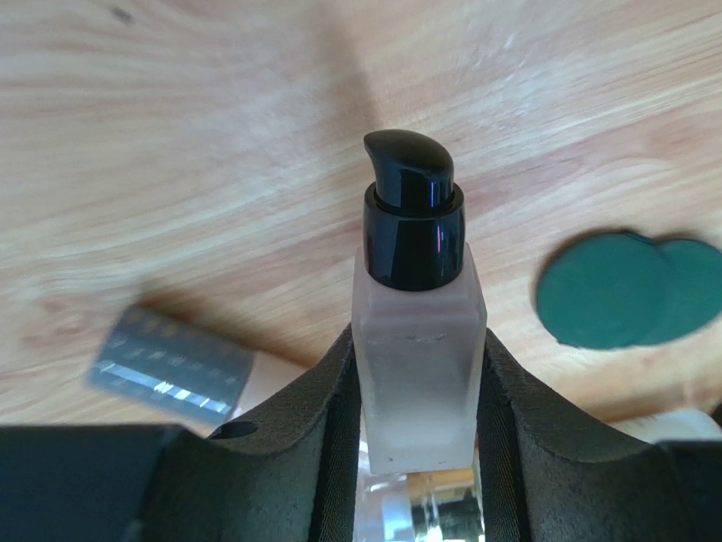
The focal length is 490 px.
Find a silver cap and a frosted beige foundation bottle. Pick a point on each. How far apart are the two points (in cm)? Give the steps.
Silver cap: at (171, 368), depth ≈ 16.5 cm
Frosted beige foundation bottle: at (417, 367), depth ≈ 11.9 cm
Gap across the image ≈ 8.5 cm
Depth gap = 16.5 − 11.9 = 4.6 cm
Distance = √(gap across the image² + depth gap²) = √(8.5² + 4.6²) = 9.7 cm
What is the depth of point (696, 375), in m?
0.231
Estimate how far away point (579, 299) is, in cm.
18.7
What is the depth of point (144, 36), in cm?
13.4
